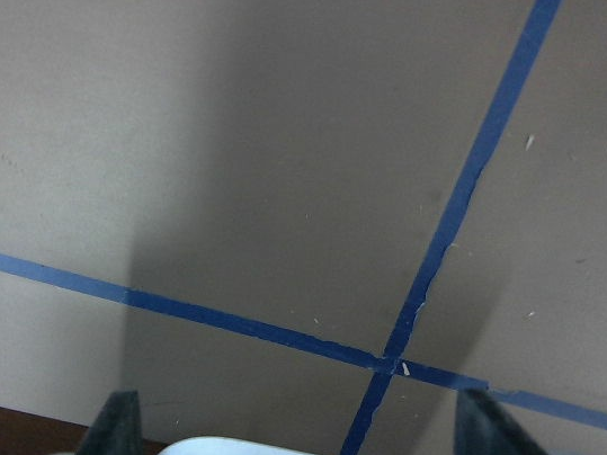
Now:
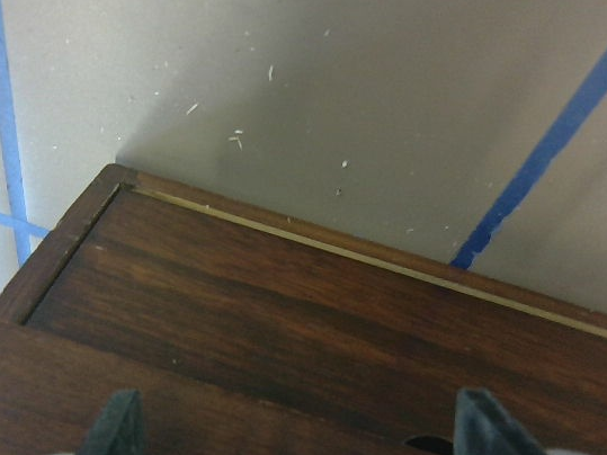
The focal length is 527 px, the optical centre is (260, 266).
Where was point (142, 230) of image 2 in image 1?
out of view
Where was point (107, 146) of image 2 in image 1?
out of view
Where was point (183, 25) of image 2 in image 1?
[78, 418]
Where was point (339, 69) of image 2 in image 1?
hidden
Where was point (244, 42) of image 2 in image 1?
hidden
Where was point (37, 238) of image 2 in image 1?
out of view
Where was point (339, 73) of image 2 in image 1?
hidden
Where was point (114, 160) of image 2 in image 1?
out of view
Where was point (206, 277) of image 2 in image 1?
out of view
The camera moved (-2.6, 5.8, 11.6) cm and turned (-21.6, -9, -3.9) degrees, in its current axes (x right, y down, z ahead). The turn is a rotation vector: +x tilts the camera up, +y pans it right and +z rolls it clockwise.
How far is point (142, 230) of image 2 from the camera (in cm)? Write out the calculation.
Match in image 1: out of view, so can't triangulate
Estimated depth ≈ 23.8 cm
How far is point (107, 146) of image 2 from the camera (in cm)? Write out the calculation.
Match in image 1: out of view, so can't triangulate
Estimated depth ≈ 26.3 cm
